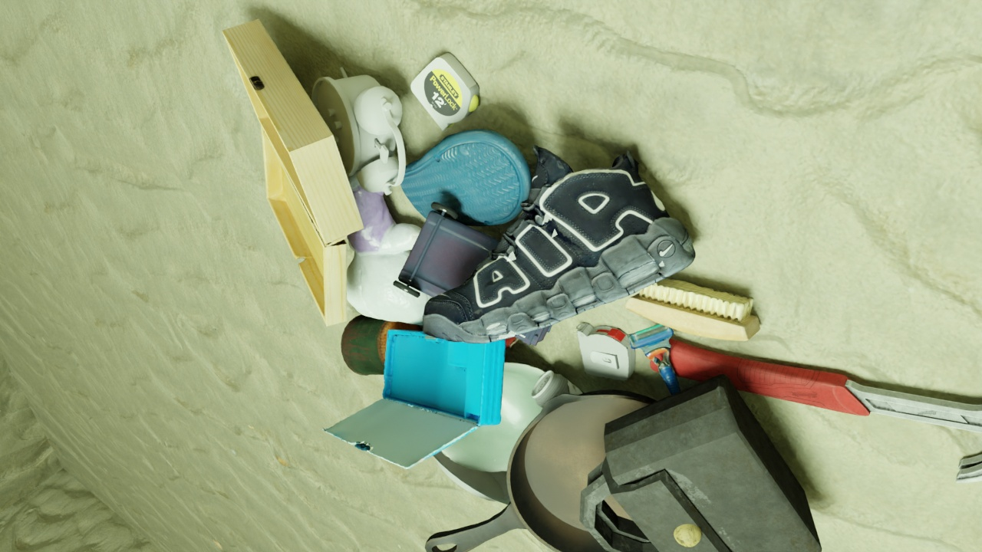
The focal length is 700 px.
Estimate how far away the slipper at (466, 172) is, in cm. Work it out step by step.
Edges: (403, 180), (531, 179)
Physical span parallel to the image plane ≈ 13.2 cm
Span in pixels = √((531 − 403)² + (180 − 179)²) = 128 px
Distance = focal length × physical span / span in pixels = 700 × 13.2 / 128 = 72.2 cm
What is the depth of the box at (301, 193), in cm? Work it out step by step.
Edges: (246, 23), (345, 320)
Physical span parallel to the image plane ≈ 35.1 cm
Span in pixels = √((345 − 246)² + (320 − 23)²) = 313 px
Distance = focal length × physical span / span in pixels = 700 × 35.1 / 313 = 78.5 cm
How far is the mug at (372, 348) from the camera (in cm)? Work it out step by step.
Edges: (344, 329), (420, 329)
Physical span parallel to the image plane ≈ 10.4 cm
Span in pixels = 420 − 344 = 76 px
Distance = focal length × physical span / span in pixels = 700 × 10.4 / 76 = 95.8 cm
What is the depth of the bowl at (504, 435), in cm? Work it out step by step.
Edges: (540, 369), (469, 467)
Physical span parallel to the image plane ≈ 15.2 cm
Span in pixels = √((540 − 469)² + (467 − 369)²) = 121 px
Distance = focal length × physical span / span in pixels = 700 × 15.2 / 121 = 87.9 cm
